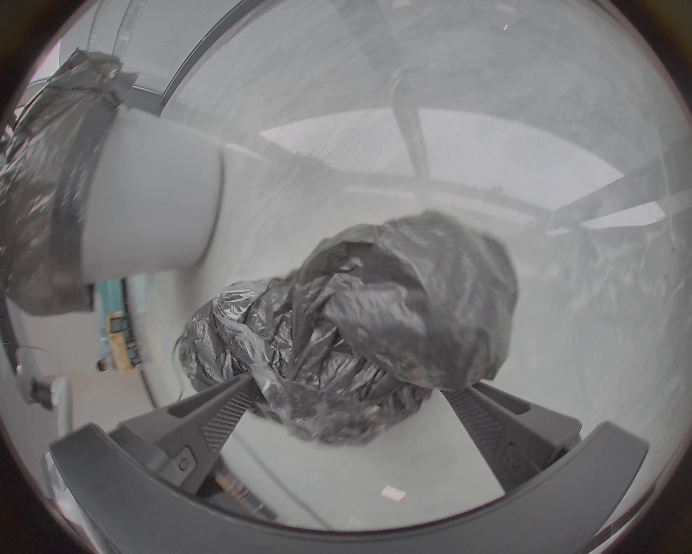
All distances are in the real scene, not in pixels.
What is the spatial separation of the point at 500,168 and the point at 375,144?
85 millimetres

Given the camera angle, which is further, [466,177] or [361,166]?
[361,166]

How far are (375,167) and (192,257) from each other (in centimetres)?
22.9

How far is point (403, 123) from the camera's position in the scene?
0.10m

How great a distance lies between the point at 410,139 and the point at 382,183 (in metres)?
0.04

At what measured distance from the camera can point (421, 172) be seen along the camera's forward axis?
0.340 feet

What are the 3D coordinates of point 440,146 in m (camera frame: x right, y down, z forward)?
(0.062, -0.085, 0.097)

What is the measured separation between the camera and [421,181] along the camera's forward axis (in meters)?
0.10

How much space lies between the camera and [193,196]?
155mm

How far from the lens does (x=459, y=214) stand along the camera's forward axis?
96 millimetres

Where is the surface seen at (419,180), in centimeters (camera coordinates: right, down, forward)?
(4.7, -6.2, 10.5)

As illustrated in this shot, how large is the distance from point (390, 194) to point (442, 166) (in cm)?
3.8

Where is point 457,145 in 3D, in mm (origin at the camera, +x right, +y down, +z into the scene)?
(71, -84, 92)

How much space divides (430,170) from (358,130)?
65mm

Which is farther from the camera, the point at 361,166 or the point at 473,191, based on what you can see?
the point at 361,166

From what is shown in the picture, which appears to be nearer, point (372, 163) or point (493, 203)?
point (493, 203)

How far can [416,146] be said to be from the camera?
0.10 m

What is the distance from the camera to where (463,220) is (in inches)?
3.74

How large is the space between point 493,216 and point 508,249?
0.02 metres

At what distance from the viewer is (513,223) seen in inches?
3.22

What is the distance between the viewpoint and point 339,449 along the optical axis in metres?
0.14
